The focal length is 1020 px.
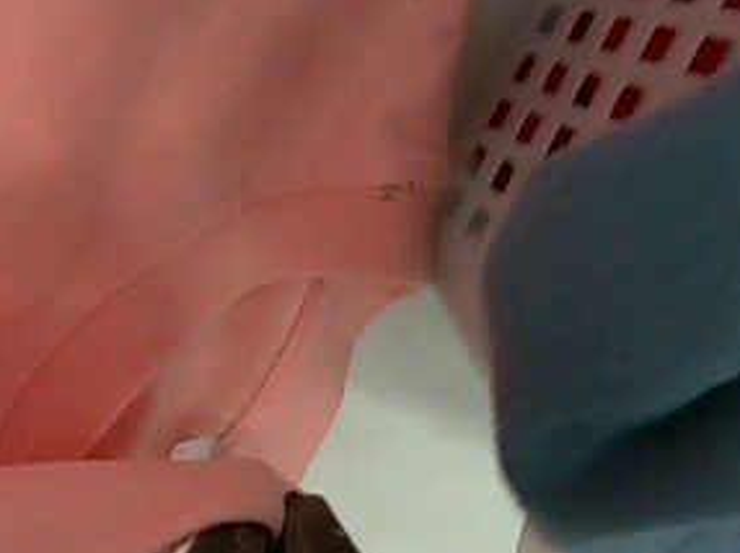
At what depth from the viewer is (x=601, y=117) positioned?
0.185 metres

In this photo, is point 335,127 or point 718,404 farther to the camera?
point 335,127

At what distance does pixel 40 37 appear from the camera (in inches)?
7.01

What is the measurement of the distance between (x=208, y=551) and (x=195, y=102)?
11.2 cm

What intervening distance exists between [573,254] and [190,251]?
0.121 meters

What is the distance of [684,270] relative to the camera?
9.6cm

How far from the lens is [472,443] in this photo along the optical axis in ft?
0.966

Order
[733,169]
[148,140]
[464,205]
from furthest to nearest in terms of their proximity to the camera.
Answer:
[464,205] > [148,140] > [733,169]

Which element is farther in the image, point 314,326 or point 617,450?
point 314,326

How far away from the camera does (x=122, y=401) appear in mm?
209

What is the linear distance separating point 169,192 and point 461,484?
0.142 meters

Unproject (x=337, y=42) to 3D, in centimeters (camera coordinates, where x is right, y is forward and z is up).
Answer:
(-0.7, 20.6, 4.6)

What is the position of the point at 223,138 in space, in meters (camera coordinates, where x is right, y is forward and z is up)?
(-0.029, 0.204, 0.027)

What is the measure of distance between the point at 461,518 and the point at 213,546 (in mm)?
207

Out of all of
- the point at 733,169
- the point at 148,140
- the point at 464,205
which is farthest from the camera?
the point at 464,205

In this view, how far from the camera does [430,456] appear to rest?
0.287 m

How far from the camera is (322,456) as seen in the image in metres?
0.266

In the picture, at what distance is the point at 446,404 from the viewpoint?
282mm

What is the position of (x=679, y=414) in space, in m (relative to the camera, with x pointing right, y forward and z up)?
(0.031, 0.104, -0.014)

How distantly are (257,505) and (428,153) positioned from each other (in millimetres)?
111

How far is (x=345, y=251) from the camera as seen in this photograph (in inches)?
8.62

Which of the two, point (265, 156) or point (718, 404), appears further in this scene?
point (265, 156)

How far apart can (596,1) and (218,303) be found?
94 millimetres
